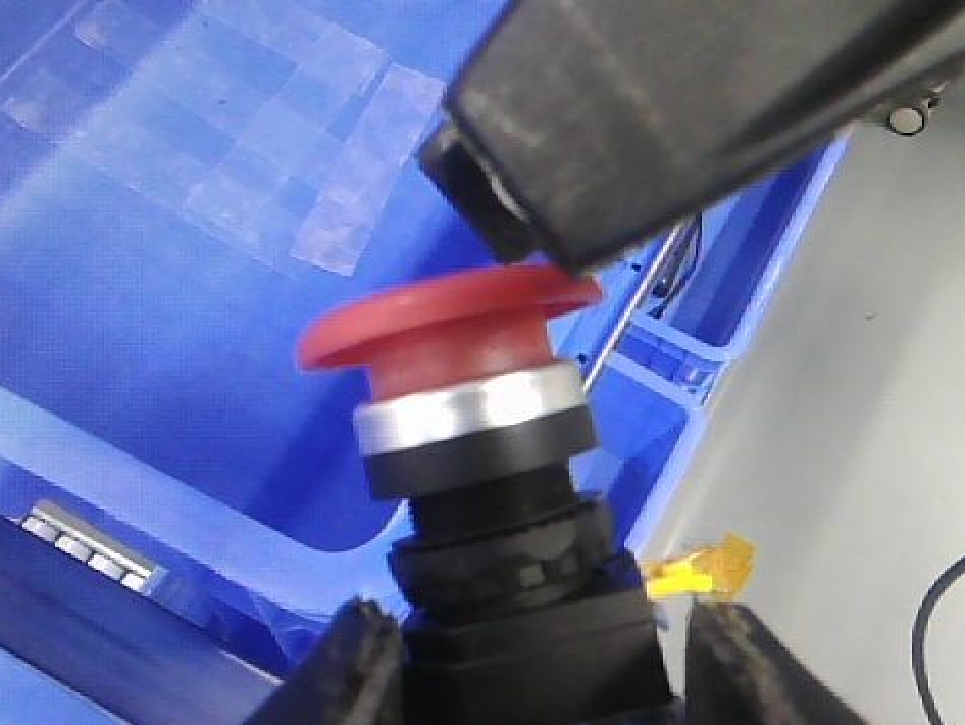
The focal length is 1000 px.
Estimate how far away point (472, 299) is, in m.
0.11
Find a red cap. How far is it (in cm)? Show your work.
Position in the image: (458, 327)
Edge pixels: (301, 363), (600, 296)
Span in the image = √((600 − 301)² + (363 − 296)²) = 306 px
Physical span ≈ 3.7 cm
Depth = focal length × physical span ÷ span in the image = 1000 × 3.7 ÷ 306 = 12.1 cm
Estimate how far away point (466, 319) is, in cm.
11.4
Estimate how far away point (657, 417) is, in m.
0.98
